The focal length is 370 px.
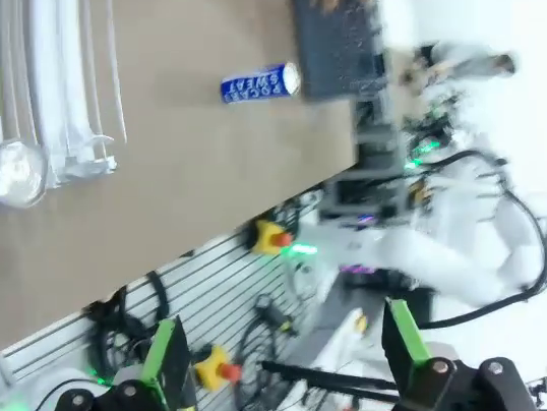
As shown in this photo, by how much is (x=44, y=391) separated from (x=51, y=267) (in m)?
0.254

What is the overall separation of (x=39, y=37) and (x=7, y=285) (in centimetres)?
28.2

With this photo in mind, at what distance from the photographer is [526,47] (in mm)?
3107

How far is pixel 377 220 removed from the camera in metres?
2.865

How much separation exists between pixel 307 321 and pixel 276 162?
2.205ft

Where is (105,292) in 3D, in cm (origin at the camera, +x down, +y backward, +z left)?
(11.3, -43.7, 21.8)

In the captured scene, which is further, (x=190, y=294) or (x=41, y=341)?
(x=190, y=294)

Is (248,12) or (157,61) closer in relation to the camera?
(157,61)

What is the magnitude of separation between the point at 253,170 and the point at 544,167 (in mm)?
4092

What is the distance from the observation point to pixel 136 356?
60.5cm

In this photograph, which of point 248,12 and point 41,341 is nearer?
point 41,341

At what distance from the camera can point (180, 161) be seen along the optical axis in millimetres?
548

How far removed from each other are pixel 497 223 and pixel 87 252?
0.964 m

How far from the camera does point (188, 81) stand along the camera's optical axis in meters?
0.554

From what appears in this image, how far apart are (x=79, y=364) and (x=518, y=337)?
3.810 m

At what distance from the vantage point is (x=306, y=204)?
1.157 metres

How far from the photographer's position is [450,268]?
85.9 cm

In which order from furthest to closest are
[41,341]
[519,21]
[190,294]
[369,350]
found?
1. [519,21]
2. [369,350]
3. [190,294]
4. [41,341]

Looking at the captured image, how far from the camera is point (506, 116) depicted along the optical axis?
11.443ft

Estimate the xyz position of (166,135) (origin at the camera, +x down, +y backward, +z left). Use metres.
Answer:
(-0.102, -0.522, 0.158)

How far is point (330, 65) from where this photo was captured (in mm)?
855

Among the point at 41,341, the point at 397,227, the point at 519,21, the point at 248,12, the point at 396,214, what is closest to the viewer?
the point at 41,341

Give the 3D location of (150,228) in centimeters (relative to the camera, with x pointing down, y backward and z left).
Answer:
(3.3, -50.3, 17.3)
